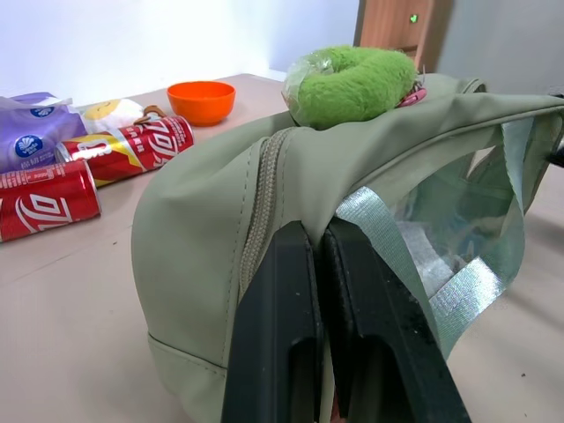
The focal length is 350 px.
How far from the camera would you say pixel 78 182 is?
309 mm

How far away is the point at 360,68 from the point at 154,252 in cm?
11.0

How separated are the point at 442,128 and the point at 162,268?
0.128m

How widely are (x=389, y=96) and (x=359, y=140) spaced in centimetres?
3.3

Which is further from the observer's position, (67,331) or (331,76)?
(67,331)

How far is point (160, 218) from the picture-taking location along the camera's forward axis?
0.128 m

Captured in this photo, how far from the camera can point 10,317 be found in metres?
0.233

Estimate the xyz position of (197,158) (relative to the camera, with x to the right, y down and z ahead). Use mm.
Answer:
(-34, -21, 137)

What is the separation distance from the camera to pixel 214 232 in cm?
12.2

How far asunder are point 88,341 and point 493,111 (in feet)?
0.866

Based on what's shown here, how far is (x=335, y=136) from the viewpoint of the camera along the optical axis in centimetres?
12.4

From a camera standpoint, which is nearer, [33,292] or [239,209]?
[239,209]

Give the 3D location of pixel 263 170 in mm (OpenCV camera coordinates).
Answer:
(-7, -14, 117)

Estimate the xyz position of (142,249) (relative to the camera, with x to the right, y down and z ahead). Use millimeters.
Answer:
(-55, 15, 133)

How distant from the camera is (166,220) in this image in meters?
0.127

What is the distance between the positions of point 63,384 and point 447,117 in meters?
0.246

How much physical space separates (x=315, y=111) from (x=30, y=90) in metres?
0.608

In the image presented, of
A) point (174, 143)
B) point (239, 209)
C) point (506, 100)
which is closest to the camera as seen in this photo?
point (239, 209)

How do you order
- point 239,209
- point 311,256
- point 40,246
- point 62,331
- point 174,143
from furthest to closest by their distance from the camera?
1. point 174,143
2. point 40,246
3. point 62,331
4. point 239,209
5. point 311,256

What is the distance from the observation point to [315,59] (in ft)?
0.515

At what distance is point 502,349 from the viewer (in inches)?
9.01

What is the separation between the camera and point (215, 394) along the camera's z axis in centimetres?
13.2
